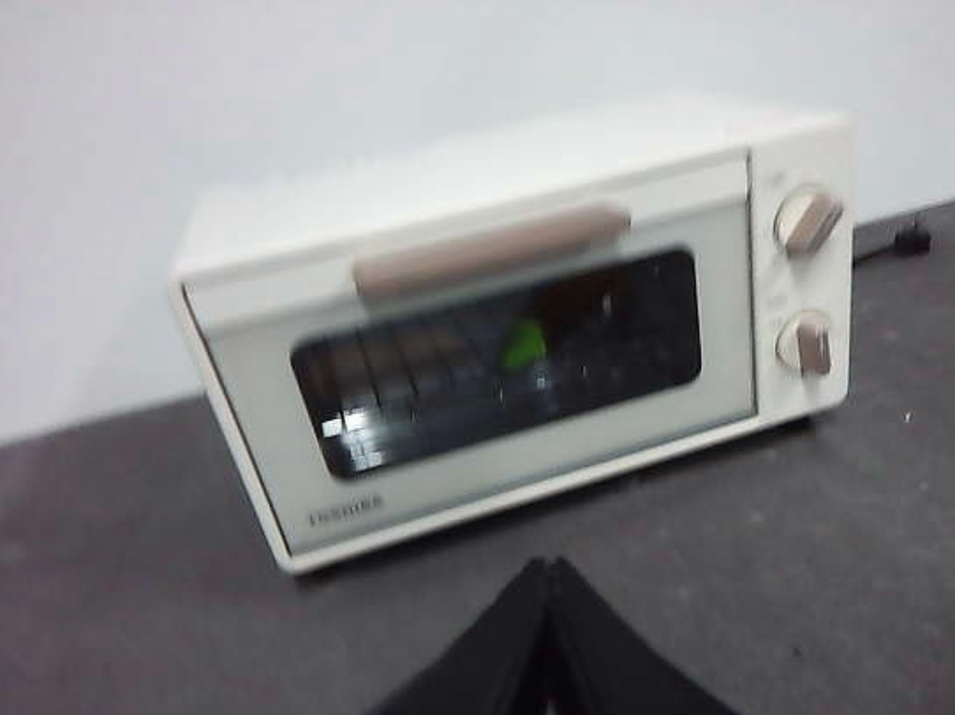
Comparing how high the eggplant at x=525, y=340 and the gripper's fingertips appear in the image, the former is higher.
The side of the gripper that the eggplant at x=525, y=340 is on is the left.
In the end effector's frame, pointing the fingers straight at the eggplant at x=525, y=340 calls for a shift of 1cm to the left and 4cm down.
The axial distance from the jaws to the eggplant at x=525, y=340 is 34cm.
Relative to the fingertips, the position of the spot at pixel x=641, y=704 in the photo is lower.
